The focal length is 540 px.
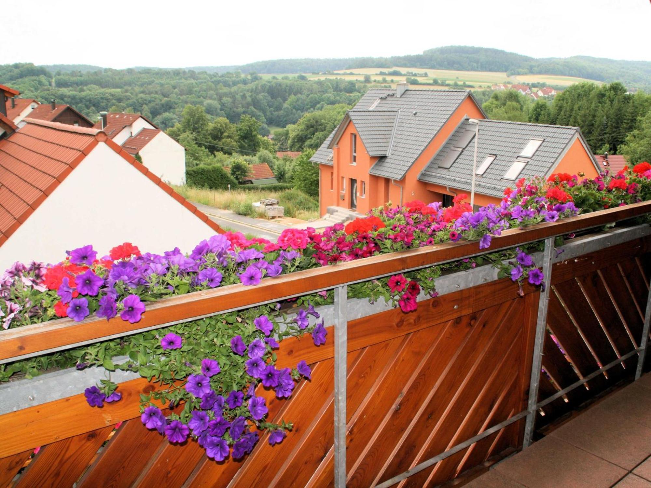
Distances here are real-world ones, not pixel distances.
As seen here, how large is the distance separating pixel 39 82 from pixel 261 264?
26.3 meters

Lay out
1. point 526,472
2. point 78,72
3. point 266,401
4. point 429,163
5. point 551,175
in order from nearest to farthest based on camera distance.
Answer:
point 266,401, point 526,472, point 551,175, point 429,163, point 78,72

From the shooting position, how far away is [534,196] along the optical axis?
164cm

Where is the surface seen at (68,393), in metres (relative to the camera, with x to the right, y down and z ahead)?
(-0.38, 0.22, 0.80)

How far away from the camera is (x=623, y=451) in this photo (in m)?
1.54

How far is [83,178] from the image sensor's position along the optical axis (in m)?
5.59

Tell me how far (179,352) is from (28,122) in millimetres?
8932

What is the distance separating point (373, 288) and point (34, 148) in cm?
702

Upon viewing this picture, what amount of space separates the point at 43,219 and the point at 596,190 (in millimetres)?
5115

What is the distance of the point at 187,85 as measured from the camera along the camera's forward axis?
36156 mm

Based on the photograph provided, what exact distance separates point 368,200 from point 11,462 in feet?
58.6

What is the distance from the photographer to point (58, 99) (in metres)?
25.0

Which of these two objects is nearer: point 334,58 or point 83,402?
point 83,402

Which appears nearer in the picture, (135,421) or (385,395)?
(135,421)

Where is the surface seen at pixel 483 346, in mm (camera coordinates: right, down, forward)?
(406, 266, 1396)

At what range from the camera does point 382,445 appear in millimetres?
1236

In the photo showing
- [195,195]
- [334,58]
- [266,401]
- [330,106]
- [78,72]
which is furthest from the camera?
[334,58]

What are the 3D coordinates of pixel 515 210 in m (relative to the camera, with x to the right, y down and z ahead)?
(0.49, -0.09, 1.41)

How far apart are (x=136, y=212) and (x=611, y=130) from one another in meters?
35.7

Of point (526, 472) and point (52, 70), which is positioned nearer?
point (526, 472)

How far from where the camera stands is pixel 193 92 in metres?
35.8

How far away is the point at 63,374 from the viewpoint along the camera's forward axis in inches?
31.3

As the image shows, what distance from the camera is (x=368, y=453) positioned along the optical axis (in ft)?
3.98
